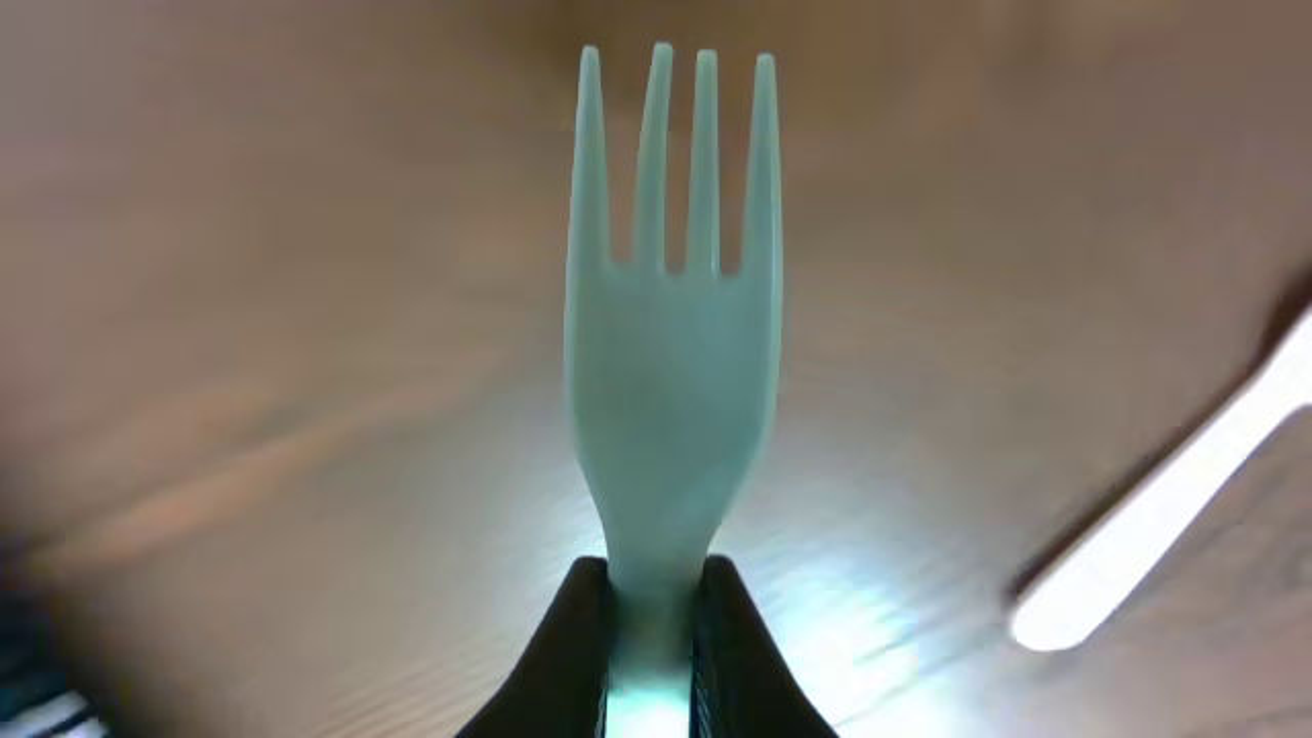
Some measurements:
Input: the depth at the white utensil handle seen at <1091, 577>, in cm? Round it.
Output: In camera coordinates, the white utensil handle seen at <1091, 577> has a depth of 21 centimetres.
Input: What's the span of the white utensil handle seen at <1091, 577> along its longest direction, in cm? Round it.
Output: Along its longest axis, the white utensil handle seen at <1091, 577> measures 11 centimetres.
